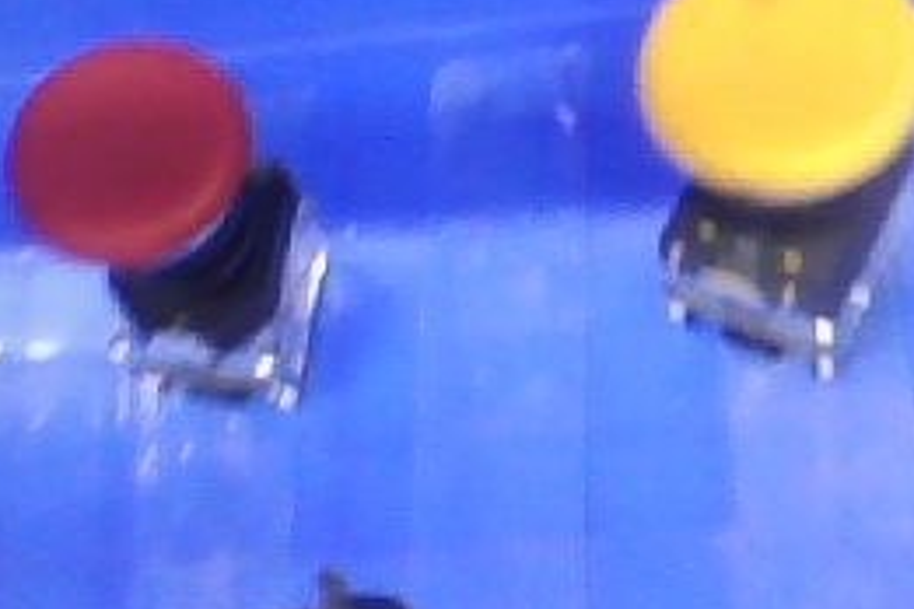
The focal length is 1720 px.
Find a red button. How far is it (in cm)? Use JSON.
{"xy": [134, 141], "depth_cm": 26.0}
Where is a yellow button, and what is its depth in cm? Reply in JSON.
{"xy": [786, 54], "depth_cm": 23.5}
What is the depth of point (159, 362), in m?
0.31
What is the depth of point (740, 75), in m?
0.24
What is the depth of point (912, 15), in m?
0.23
